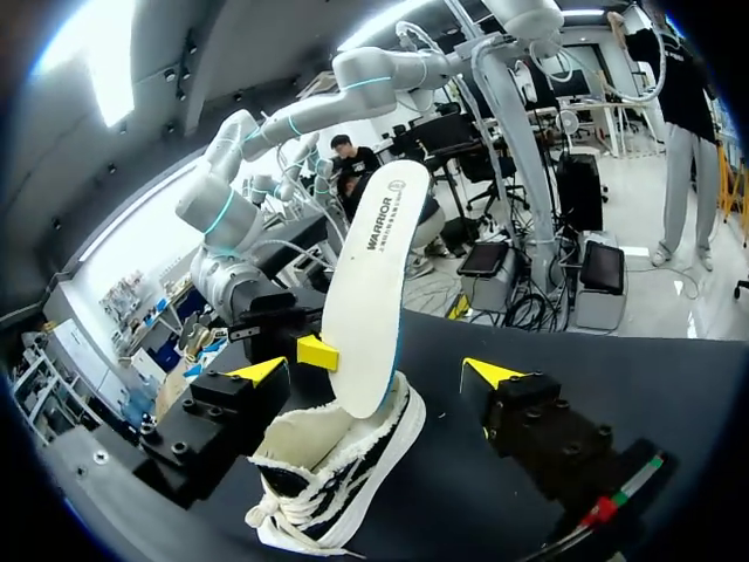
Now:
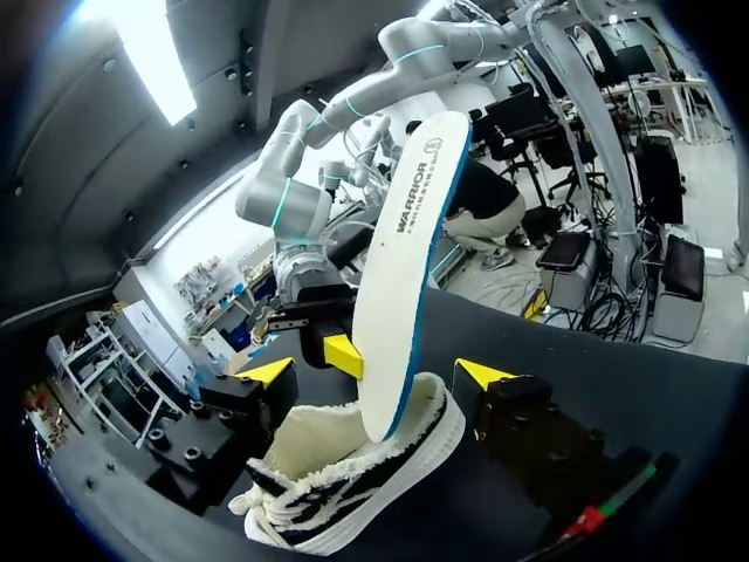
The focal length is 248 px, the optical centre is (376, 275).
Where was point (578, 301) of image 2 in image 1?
[500, 303]
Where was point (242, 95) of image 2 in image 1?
[176, 99]
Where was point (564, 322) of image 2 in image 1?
[488, 322]
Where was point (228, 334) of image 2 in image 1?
[155, 353]
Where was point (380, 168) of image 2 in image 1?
[303, 181]
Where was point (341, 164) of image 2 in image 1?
[268, 178]
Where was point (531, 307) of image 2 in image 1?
[454, 311]
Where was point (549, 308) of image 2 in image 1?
[471, 311]
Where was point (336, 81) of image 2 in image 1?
[267, 90]
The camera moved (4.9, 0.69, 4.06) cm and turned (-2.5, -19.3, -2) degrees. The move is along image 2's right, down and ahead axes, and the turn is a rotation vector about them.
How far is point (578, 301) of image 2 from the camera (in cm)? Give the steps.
Same point in image 1: (500, 303)
Lens distortion: too large to triangulate
Depth ≈ 77.0 cm
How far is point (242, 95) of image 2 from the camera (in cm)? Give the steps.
Same point in image 1: (176, 99)
Lens distortion: too large to triangulate
Depth ≈ 275.8 cm
